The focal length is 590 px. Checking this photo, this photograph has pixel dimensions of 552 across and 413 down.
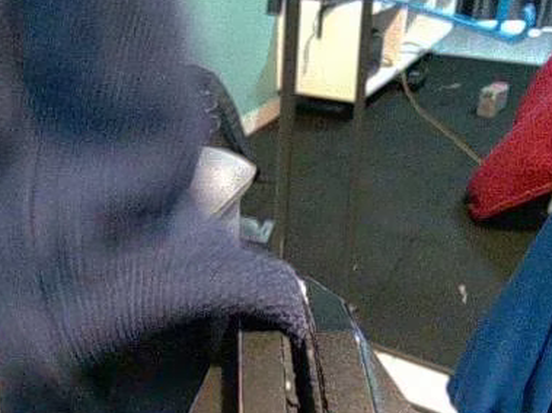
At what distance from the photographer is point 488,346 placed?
2.091 ft

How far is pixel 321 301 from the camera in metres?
0.093

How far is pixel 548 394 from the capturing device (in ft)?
1.980

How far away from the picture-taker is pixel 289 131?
787 millimetres

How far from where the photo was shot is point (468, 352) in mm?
666

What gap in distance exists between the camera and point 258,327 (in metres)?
0.082

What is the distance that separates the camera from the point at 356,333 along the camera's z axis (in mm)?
86

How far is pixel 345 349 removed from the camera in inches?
3.21

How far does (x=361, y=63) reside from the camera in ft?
3.215
